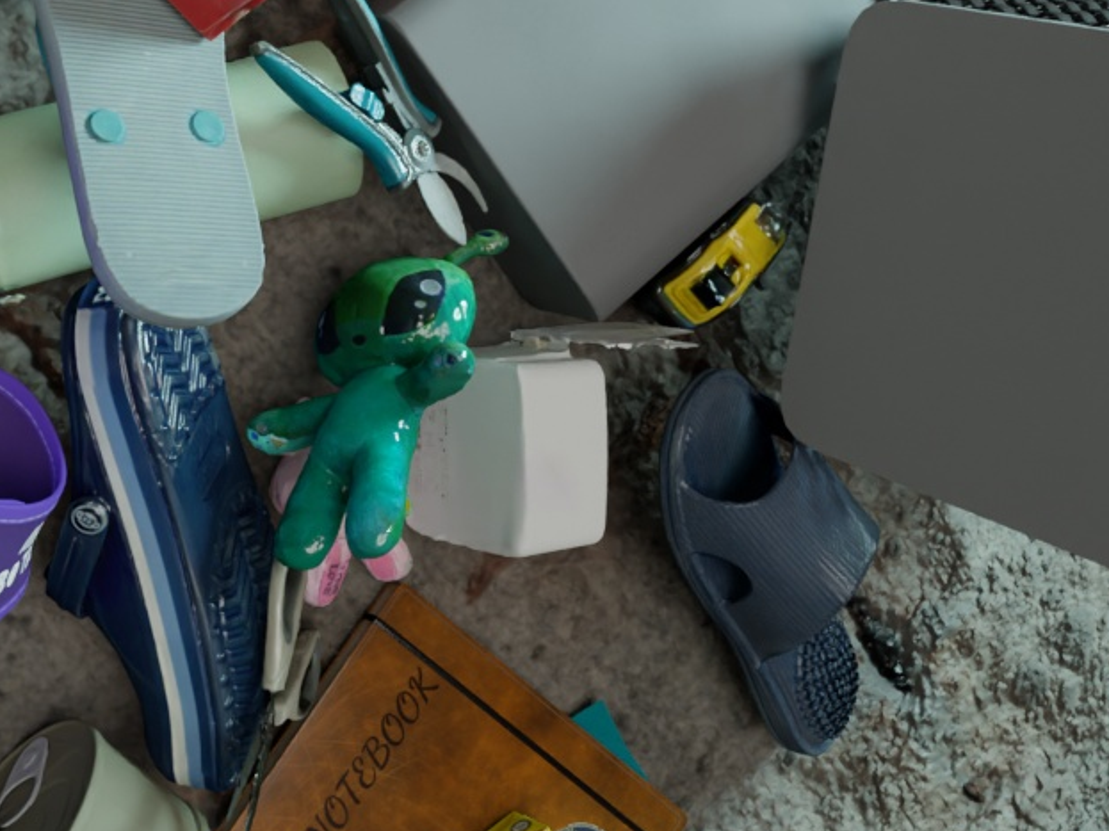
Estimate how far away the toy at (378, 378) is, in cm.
75.3
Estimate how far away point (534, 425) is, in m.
0.767
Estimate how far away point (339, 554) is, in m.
0.789
